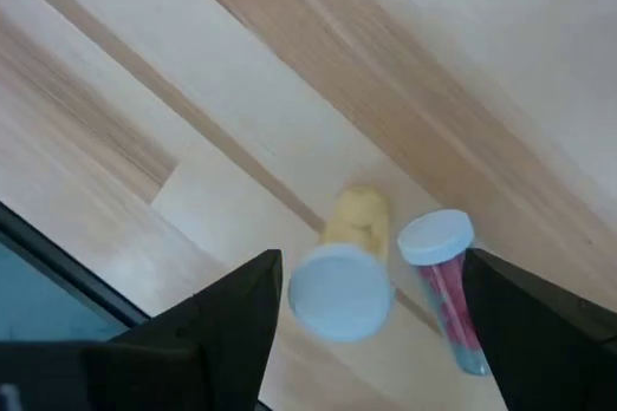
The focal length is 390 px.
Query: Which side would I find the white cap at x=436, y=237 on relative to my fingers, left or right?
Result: Right.
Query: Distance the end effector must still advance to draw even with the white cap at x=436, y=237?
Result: 21 mm.
